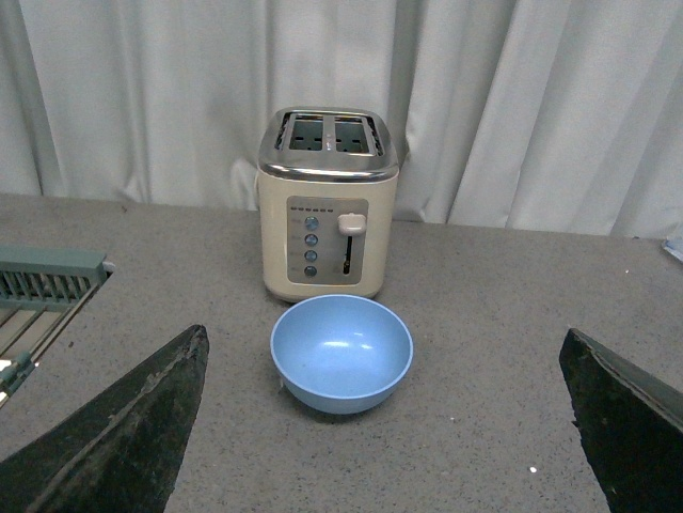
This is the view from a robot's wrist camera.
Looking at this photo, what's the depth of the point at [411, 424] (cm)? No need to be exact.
Maybe 39 cm.
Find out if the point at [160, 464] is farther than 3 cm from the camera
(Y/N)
Y
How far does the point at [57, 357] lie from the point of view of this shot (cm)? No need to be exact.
Close to 44 cm.
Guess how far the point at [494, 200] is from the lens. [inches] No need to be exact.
Estimated at 27 in.
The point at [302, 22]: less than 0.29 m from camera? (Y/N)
N
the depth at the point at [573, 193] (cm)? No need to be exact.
It's 69 cm away.
